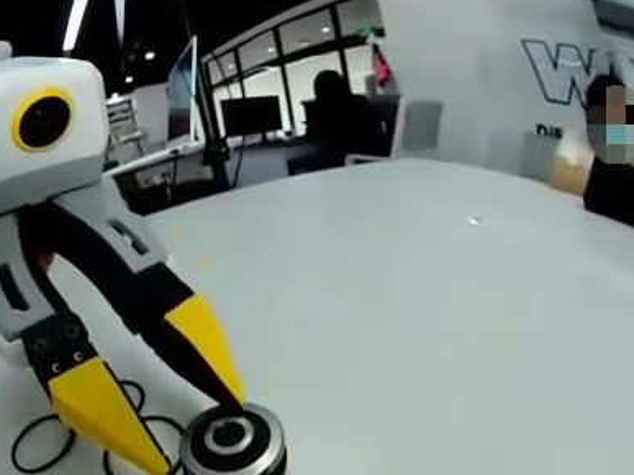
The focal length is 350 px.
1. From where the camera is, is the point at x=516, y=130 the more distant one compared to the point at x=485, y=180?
Yes.
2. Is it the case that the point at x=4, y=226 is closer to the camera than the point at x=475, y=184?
Yes.
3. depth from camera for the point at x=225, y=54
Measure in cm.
412.0
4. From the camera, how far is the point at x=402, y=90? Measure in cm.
232.1
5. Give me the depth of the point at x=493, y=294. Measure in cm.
25.1
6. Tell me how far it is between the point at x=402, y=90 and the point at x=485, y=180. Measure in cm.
183.4
